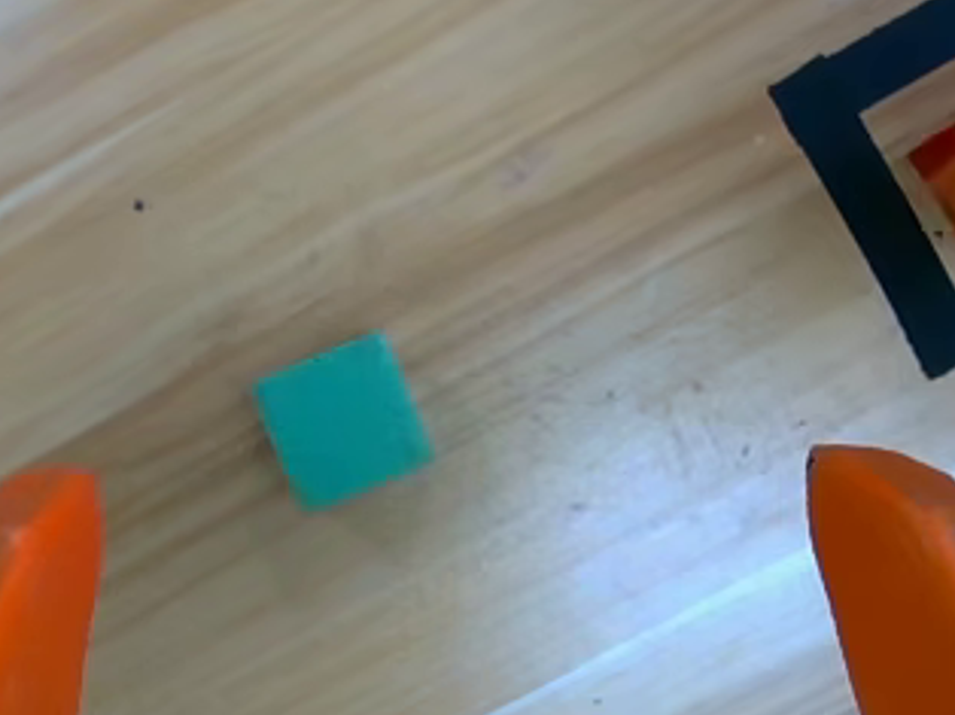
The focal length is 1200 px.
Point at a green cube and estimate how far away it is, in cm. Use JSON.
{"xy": [342, 418], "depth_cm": 33.7}
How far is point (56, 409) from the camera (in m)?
0.38
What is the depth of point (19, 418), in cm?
38.5
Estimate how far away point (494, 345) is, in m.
0.38
